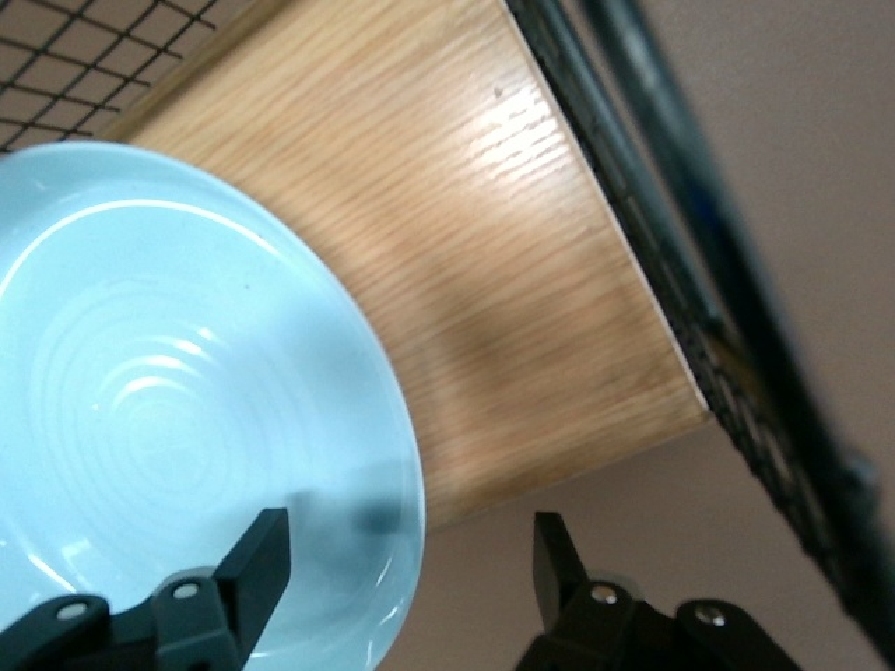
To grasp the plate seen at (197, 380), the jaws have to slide left.
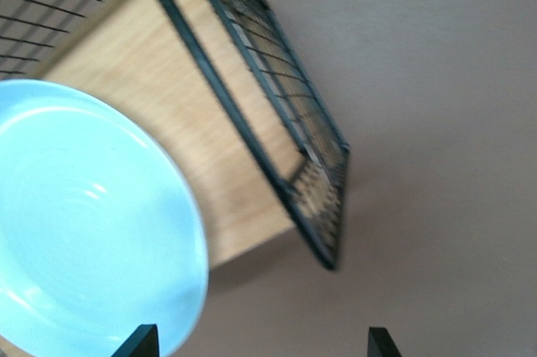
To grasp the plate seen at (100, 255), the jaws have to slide left.
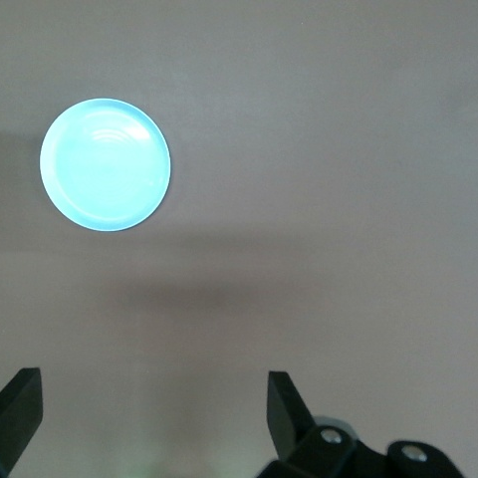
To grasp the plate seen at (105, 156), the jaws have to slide left.
